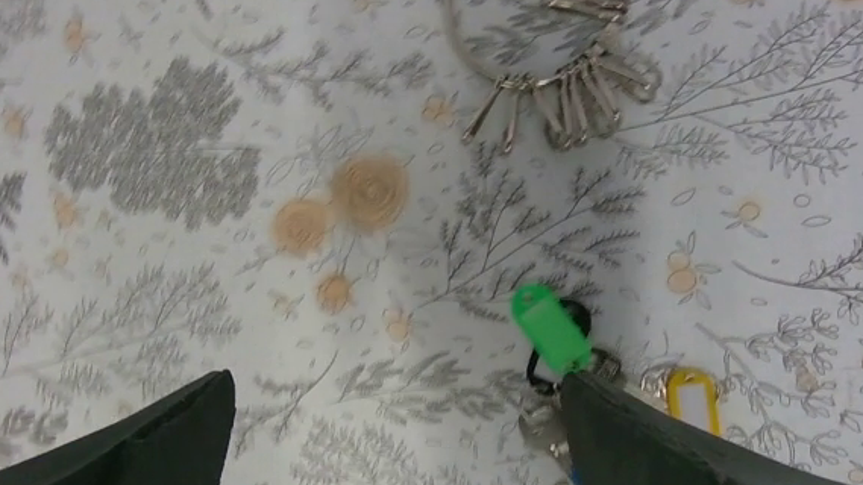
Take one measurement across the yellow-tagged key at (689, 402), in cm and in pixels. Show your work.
Physical span ≈ 2.2 cm
Opposite edges: (668, 402), (716, 402)
Apparent span = 716 − 668 = 48 px
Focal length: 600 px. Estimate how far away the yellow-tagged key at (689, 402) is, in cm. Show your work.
Depth = focal length × physical span ÷ apparent span = 600 × 2.2 ÷ 48 = 27.5 cm
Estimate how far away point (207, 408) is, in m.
0.13
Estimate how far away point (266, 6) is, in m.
0.30
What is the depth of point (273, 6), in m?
0.30
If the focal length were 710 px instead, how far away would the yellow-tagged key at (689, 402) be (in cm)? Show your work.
Depth = focal length × physical span ÷ apparent span = 710 × 2.2 ÷ 48 = 32.5 cm
